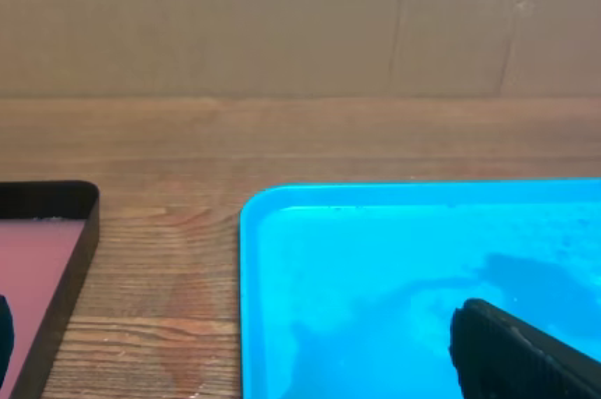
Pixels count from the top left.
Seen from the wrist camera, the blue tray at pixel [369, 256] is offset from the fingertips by 103mm to the right.
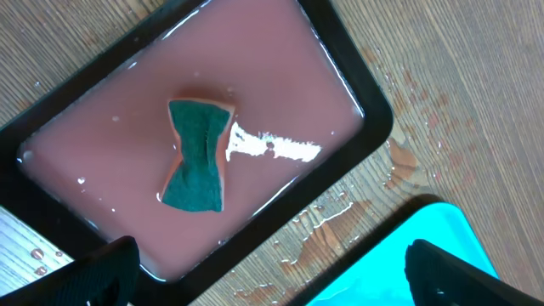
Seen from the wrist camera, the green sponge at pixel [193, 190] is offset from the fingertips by 64mm to the left.
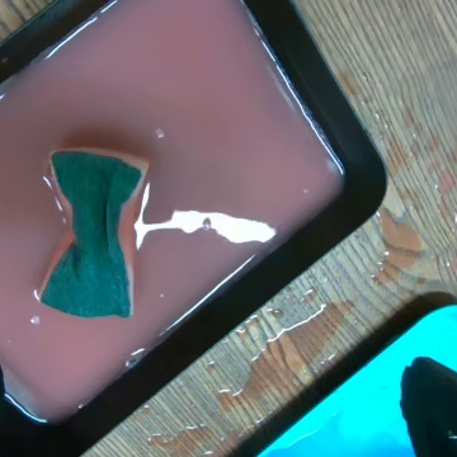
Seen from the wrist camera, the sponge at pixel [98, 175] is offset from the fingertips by 53mm to the left.
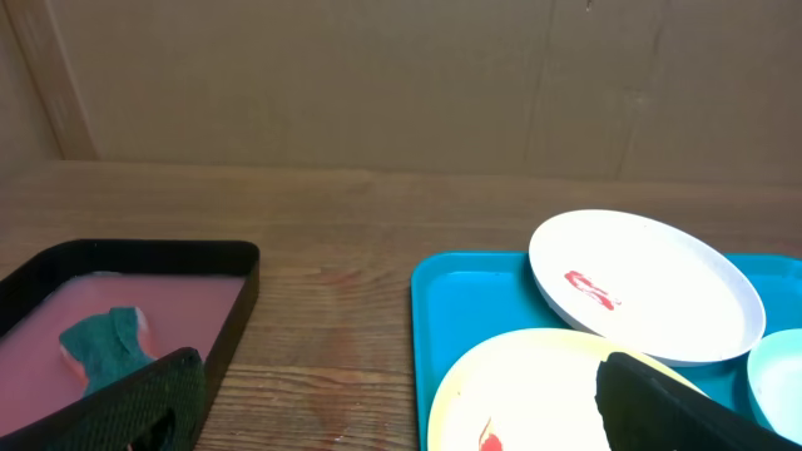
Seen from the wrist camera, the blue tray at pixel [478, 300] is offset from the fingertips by 67mm to the right.
